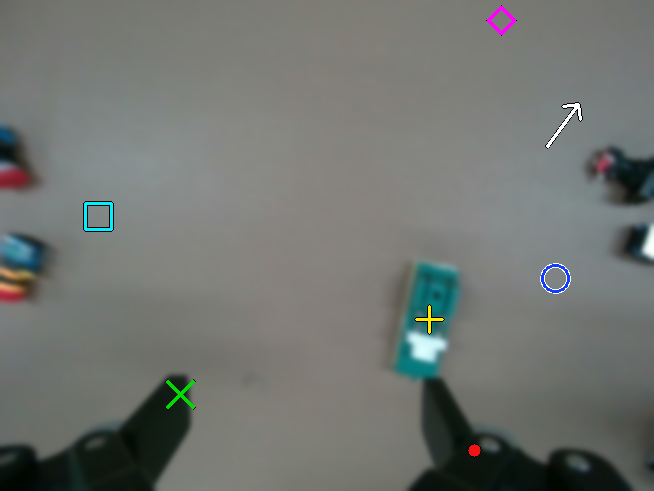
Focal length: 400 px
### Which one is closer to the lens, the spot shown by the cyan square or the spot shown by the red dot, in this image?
spot shown by the red dot

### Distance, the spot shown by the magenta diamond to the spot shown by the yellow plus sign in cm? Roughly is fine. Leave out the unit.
34

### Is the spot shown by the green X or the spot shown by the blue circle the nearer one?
spot shown by the green X

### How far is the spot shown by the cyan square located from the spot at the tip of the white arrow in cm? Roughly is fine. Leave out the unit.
56

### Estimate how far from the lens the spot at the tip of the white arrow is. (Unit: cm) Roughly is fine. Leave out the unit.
43

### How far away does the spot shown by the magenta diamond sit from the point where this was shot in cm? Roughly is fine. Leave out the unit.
44

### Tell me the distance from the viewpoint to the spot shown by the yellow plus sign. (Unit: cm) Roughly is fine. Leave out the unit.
40

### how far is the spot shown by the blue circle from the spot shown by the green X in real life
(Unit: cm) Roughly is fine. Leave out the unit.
42

